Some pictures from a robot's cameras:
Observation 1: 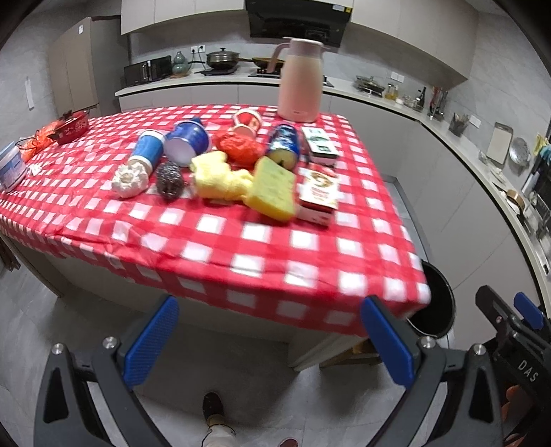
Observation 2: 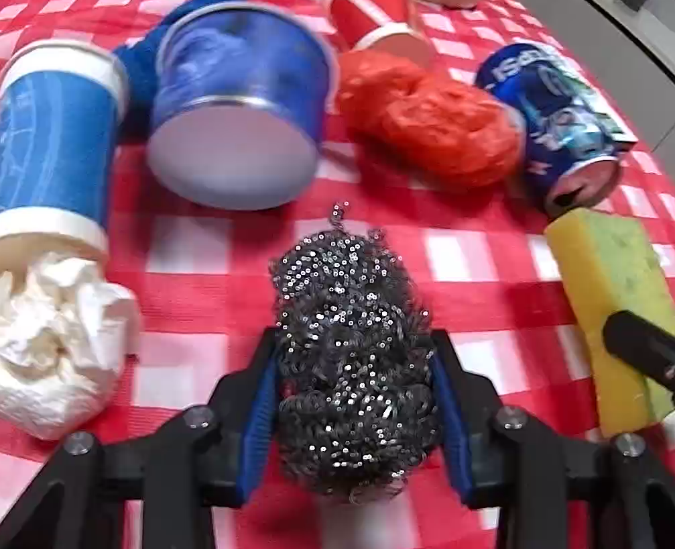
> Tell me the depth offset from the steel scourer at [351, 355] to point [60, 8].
roughly 15.5 centimeters
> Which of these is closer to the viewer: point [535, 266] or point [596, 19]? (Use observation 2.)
point [535, 266]
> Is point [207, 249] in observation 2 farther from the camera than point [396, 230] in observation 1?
no
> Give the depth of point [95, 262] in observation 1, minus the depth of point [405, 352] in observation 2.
14.7 centimeters
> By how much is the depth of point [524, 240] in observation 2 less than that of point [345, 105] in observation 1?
138.4 centimeters
